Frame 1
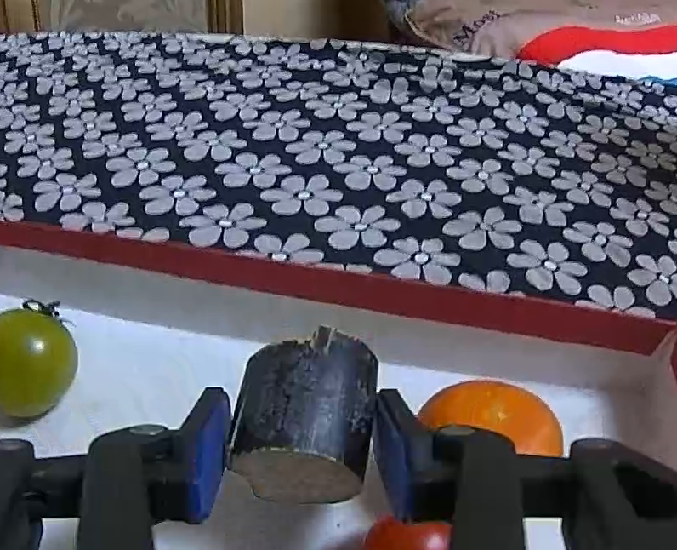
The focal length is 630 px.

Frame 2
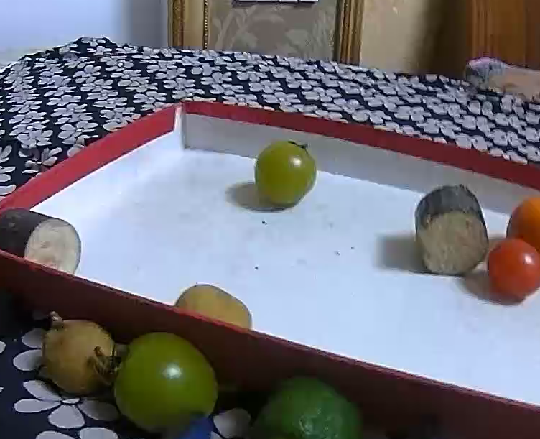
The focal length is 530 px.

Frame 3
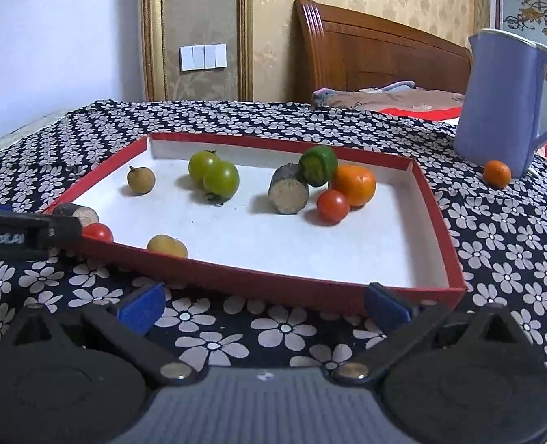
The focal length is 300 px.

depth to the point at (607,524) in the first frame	7 cm
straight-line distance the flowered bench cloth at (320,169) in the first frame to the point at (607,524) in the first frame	29 cm
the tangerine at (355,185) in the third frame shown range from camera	26 cm
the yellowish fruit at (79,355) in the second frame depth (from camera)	18 cm
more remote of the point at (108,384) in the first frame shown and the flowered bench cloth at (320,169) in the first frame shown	the flowered bench cloth at (320,169) in the first frame shown
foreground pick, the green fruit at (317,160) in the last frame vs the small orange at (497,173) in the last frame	the green fruit
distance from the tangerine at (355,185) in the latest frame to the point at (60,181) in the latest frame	35 cm
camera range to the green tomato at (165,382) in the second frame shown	16 cm
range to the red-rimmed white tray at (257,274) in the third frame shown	16 cm
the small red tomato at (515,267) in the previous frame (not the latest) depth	22 cm
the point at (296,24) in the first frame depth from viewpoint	112 cm
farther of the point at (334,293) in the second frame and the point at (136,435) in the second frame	the point at (334,293) in the second frame
